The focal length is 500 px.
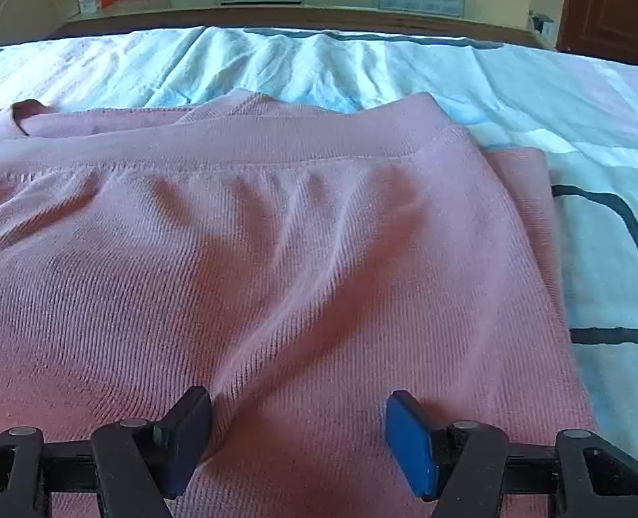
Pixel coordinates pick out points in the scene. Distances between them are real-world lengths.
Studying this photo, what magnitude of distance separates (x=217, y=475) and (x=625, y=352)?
164 millimetres

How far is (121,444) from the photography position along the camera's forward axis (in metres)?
0.083

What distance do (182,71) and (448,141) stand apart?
0.230 m

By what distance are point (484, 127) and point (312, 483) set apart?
0.246m

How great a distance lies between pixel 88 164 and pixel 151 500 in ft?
0.752

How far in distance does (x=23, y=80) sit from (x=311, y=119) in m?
0.308

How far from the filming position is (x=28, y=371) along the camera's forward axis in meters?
0.159

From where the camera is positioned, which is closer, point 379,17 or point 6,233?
point 6,233

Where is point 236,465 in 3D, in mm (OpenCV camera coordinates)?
(-25, 63, 144)

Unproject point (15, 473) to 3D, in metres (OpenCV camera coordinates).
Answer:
(-0.049, 0.035, 0.066)

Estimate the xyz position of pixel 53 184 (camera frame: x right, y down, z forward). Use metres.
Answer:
(-0.138, -0.040, 0.235)

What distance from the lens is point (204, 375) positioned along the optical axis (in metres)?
0.165

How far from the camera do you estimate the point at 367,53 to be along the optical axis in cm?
40.1

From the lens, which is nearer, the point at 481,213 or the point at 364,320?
the point at 364,320

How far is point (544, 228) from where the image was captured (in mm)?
220

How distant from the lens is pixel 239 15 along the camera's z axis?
173.3 centimetres

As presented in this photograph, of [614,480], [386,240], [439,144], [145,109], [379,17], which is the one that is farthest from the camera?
[379,17]

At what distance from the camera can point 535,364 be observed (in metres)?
0.167

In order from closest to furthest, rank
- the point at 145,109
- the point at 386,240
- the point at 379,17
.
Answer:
1. the point at 386,240
2. the point at 145,109
3. the point at 379,17

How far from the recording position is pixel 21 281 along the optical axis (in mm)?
181

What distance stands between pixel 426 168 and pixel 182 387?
0.164 m

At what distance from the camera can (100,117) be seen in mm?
298
